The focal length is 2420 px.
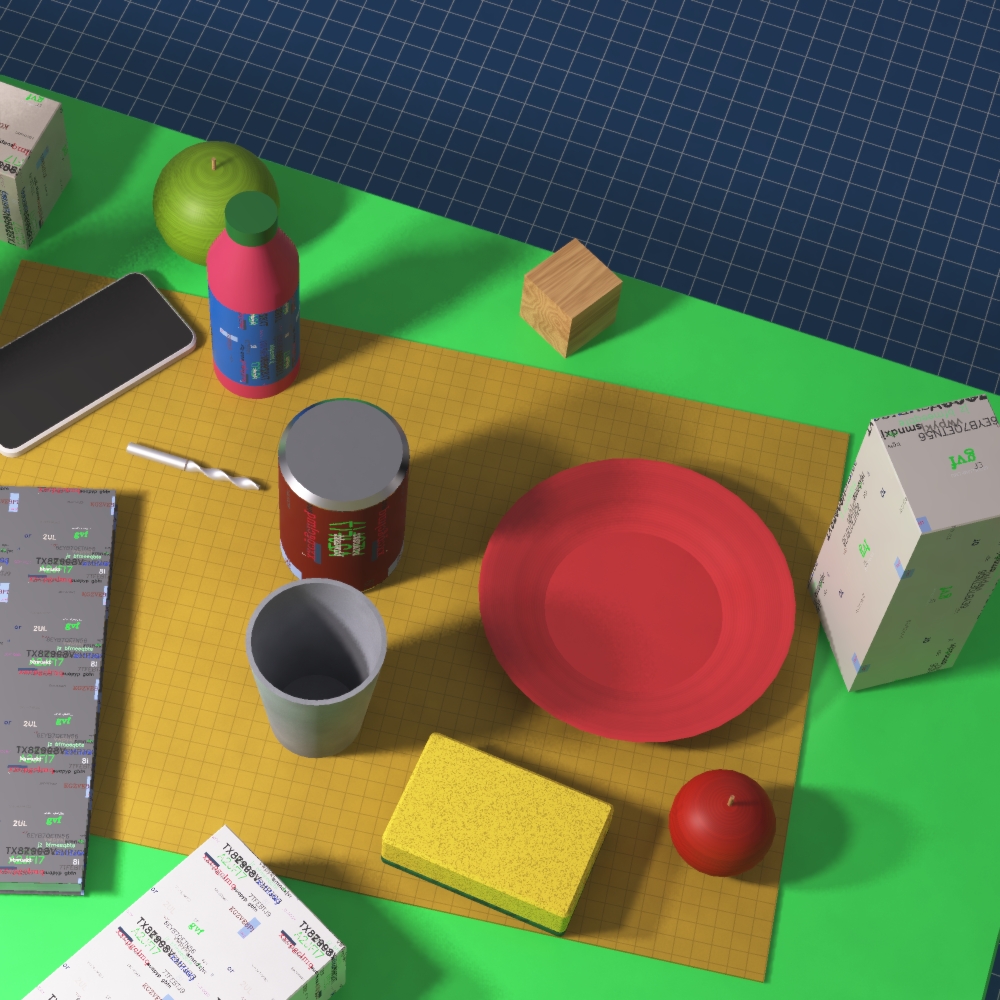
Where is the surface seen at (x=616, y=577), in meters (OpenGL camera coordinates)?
(0.070, -0.046, -1.450)

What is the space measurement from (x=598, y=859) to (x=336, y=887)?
14.8 centimetres

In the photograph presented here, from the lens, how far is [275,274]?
139.9cm

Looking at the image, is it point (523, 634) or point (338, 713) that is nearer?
point (338, 713)

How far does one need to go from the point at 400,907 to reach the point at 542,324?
1.286ft

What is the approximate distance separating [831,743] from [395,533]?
28.2 cm

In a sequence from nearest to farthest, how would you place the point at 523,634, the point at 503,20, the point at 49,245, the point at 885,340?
the point at 523,634 < the point at 49,245 < the point at 885,340 < the point at 503,20

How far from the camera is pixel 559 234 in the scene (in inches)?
92.18

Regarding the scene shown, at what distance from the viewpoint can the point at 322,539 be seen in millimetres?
1375

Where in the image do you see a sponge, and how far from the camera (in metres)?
[496,833], 1.333 metres

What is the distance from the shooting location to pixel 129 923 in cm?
126.7

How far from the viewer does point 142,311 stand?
4.971 feet

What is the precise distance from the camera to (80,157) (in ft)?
5.194

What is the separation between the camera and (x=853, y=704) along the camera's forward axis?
4.681ft

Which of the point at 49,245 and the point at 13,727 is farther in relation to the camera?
the point at 49,245

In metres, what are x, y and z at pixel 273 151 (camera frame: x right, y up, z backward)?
(-0.221, 0.341, -2.367)

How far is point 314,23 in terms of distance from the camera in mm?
2449

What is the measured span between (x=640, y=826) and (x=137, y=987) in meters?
0.303
